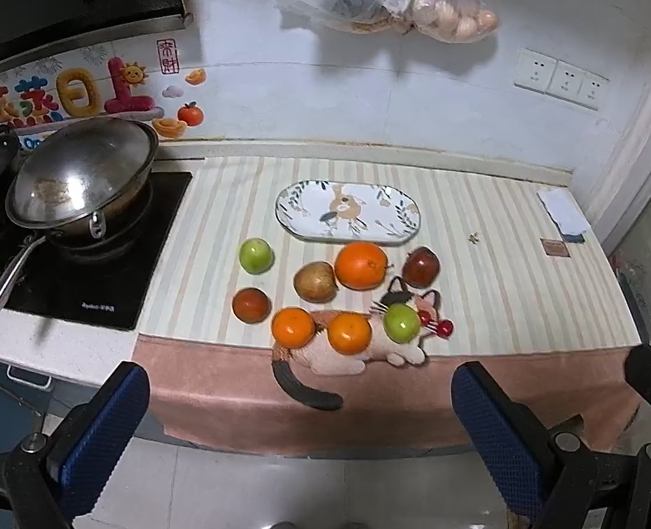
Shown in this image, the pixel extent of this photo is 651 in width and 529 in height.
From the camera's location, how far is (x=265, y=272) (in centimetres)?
63.1

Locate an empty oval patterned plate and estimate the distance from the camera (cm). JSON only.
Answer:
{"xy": [347, 213], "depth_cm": 72.3}

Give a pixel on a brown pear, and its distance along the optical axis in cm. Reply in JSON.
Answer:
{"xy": [315, 282], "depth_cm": 56.5}

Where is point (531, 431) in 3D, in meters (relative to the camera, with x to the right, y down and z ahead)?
(0.053, 0.042, 0.076)

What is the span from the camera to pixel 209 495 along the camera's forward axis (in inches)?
39.92

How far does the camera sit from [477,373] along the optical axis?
0.341ft

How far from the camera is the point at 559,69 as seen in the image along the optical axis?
612 mm

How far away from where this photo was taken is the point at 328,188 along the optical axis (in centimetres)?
74.8

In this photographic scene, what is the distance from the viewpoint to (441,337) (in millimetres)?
570

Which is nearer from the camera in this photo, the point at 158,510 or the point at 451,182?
the point at 451,182

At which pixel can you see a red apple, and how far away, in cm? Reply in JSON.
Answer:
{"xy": [420, 267], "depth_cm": 59.7}

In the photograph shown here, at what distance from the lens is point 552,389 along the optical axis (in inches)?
20.24

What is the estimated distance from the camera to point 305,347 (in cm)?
54.7

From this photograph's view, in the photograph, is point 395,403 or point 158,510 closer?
point 395,403

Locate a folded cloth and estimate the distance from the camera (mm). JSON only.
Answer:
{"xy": [561, 210], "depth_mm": 777}

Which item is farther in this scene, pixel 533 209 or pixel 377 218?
pixel 533 209

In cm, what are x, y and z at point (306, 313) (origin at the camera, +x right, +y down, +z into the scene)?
(-2.8, 7.3, 54.5)

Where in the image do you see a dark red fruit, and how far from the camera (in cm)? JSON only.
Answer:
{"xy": [251, 304], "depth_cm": 54.0}

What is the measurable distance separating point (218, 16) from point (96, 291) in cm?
56.8

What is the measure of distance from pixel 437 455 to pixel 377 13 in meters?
1.32

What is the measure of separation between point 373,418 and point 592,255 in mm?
656

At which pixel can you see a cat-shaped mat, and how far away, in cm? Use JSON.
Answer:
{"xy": [356, 359], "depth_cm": 54.0}

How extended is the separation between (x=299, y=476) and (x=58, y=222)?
3.471 ft
